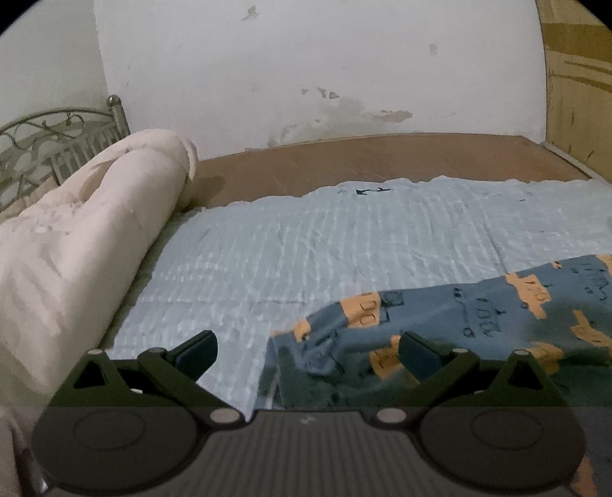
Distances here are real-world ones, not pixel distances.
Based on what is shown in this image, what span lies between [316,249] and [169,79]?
1.373 metres

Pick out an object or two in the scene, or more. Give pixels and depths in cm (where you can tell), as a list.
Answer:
- pants [452,317]
- rolled cream quilt [84,244]: 32.6 cm
- metal headboard [57,141]
- stained white wall [306,69]: 102.8 cm
- blanket [343,244]: 40.6 cm

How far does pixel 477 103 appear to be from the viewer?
958mm

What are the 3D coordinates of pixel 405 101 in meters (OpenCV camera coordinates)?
(0.421, -0.715, 1.042)

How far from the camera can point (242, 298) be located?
1.161ft

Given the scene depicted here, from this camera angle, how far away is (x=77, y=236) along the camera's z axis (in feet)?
1.100

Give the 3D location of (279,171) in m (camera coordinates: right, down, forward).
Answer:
(-0.101, -0.316, 0.923)

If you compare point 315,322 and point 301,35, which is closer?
point 315,322

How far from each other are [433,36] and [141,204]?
4.112 ft

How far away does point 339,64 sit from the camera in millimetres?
993

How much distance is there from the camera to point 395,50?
0.904m

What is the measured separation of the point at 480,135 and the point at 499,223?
3.006 feet

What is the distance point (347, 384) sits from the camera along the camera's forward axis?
0.668 feet

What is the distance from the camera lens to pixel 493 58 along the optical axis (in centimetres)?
79.6

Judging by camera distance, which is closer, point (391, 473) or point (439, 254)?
point (391, 473)

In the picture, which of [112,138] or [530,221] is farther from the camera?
[112,138]

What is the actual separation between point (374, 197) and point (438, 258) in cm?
20.5

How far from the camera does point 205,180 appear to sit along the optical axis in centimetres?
103.3
